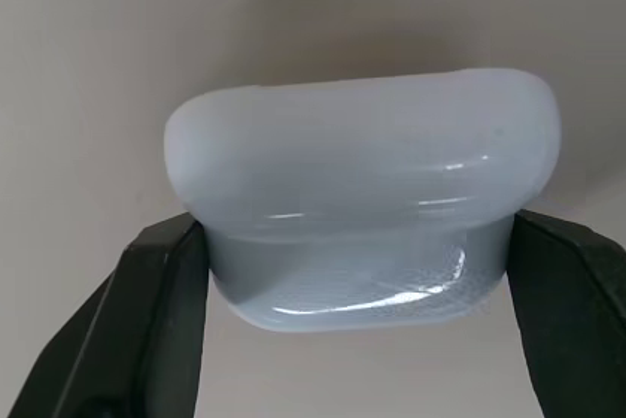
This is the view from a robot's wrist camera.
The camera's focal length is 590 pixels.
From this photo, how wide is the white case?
~4.9 centimeters.
